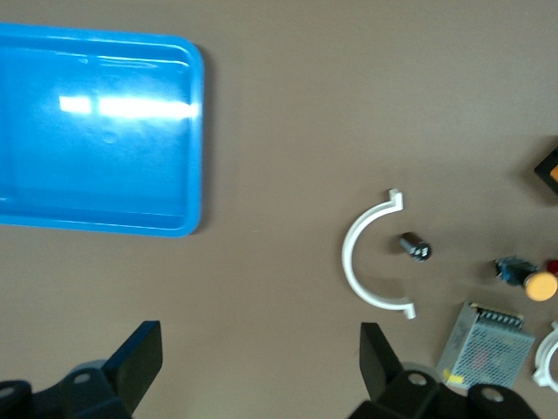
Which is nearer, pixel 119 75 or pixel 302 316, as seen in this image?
pixel 119 75

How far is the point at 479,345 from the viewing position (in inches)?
19.47

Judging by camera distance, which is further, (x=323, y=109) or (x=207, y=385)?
(x=207, y=385)

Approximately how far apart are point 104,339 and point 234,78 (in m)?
0.46

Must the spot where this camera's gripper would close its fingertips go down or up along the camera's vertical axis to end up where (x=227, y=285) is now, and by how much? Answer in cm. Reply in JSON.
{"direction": "down", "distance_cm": 5.1}

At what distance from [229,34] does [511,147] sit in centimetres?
41.8

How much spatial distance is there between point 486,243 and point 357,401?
0.34 m

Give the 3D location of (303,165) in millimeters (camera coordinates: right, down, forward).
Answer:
(31, -68, 481)

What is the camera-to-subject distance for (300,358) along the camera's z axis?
1.816 feet

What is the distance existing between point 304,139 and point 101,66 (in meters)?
0.29

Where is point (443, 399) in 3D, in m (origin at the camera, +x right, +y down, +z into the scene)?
(0.048, 0.056, 0.100)

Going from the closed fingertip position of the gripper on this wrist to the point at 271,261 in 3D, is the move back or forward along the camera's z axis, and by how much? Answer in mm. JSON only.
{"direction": "forward", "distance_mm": 351}

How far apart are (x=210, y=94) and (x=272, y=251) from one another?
0.24 meters

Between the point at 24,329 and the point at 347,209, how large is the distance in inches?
21.86

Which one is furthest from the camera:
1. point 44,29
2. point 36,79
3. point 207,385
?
point 207,385

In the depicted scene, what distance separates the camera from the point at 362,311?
0.53 metres

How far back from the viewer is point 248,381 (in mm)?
565

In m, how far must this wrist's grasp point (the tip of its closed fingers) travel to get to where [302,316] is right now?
0.39

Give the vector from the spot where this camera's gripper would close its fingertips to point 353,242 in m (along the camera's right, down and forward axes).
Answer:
(0.112, -0.021, 0.317)

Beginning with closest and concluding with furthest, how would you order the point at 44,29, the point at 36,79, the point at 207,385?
the point at 44,29 < the point at 36,79 < the point at 207,385

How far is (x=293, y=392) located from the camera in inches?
22.40

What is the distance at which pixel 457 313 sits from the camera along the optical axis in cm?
53.1

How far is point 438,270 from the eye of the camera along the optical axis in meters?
0.52

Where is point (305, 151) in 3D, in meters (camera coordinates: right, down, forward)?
(0.034, -0.087, 0.477)

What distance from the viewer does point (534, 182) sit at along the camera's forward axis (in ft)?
1.58

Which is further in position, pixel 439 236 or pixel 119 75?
pixel 439 236

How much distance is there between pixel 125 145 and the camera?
0.48 m
